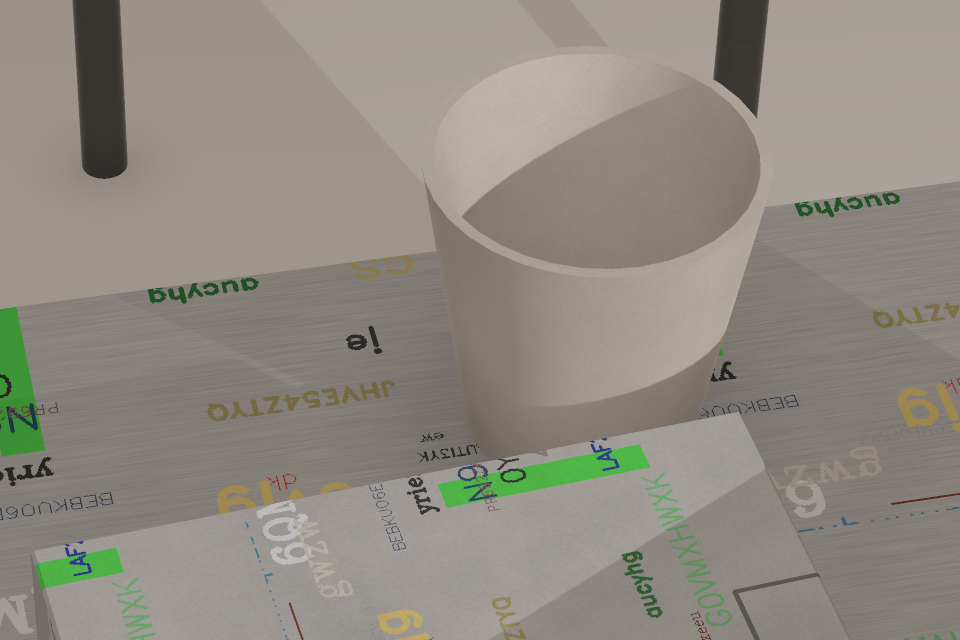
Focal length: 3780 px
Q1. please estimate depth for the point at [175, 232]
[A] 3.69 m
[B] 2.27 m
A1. B

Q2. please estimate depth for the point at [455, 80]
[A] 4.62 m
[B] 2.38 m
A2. B

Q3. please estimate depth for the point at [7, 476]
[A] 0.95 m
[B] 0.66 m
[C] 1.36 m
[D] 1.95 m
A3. A

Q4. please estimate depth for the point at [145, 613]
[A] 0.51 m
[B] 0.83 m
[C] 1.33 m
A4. B

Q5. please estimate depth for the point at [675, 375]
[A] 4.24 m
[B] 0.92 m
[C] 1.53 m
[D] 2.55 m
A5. B

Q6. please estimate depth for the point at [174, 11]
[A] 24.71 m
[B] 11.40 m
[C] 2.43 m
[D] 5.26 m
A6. C

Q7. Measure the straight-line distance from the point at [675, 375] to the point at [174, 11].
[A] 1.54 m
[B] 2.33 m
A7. A

